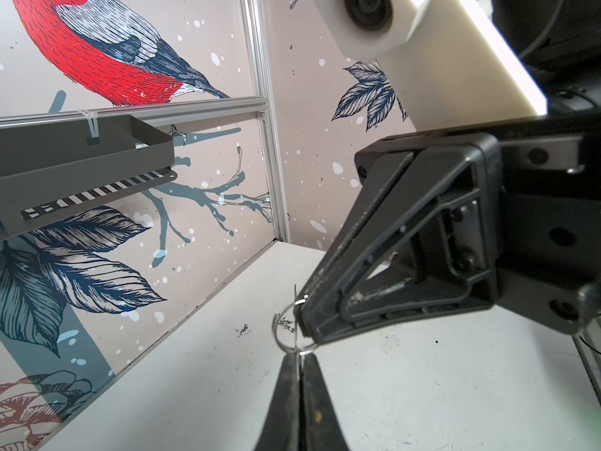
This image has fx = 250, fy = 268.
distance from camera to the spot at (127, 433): 0.391 meters
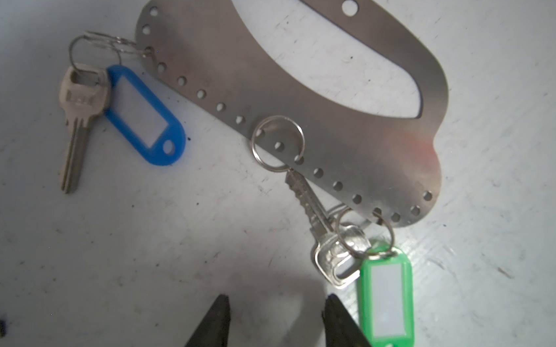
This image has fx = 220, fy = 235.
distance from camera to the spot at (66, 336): 0.094 meters
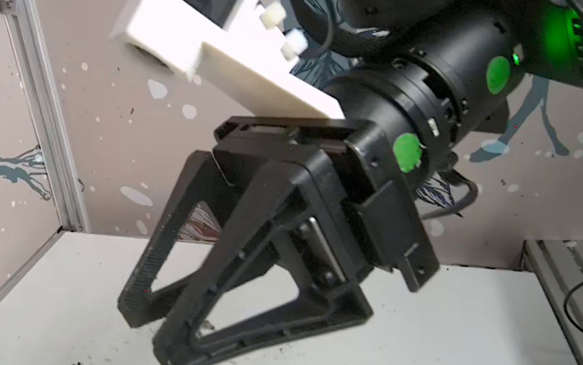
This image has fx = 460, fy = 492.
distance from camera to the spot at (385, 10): 0.216 meters
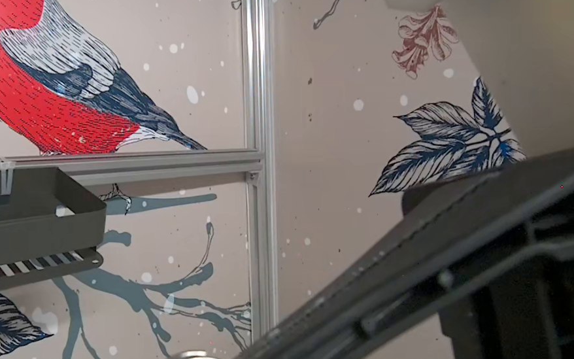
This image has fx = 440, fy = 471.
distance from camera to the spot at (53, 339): 0.527 meters
